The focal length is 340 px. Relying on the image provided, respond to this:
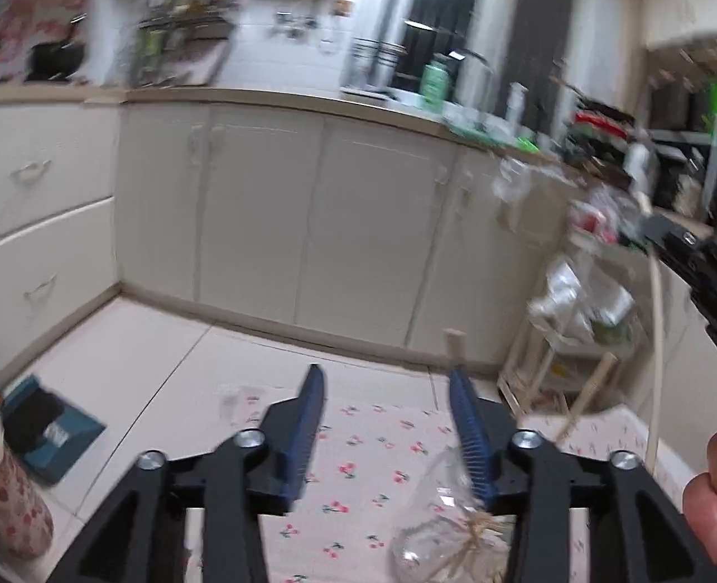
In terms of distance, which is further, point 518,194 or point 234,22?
point 234,22

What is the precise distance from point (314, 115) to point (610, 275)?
981 mm

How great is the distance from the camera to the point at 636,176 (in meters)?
0.97

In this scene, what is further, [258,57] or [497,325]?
[258,57]

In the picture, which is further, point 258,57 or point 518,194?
point 258,57

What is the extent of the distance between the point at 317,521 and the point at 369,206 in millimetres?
899

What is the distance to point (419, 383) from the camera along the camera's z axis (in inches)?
44.42

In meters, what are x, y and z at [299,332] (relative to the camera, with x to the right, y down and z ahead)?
(-0.210, 0.146, 1.211)

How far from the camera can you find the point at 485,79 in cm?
137.6

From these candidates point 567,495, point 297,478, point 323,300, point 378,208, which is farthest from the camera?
point 323,300

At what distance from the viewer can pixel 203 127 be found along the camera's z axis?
3.095ft

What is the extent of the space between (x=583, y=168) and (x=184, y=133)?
138.1cm

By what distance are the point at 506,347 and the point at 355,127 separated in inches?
35.34

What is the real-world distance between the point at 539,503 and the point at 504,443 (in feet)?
0.08

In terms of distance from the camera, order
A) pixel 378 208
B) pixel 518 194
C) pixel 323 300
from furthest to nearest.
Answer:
pixel 323 300
pixel 378 208
pixel 518 194

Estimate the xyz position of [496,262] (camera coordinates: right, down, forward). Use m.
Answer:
(0.434, -0.092, 1.020)

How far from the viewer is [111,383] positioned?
80.9 cm

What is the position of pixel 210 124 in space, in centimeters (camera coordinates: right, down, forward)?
(-48.7, -53.1, 94.0)

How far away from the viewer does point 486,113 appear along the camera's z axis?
4.670 feet

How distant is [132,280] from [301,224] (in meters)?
0.79

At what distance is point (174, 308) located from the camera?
1231 millimetres

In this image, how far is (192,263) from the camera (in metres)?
1.15

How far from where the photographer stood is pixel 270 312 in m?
1.19
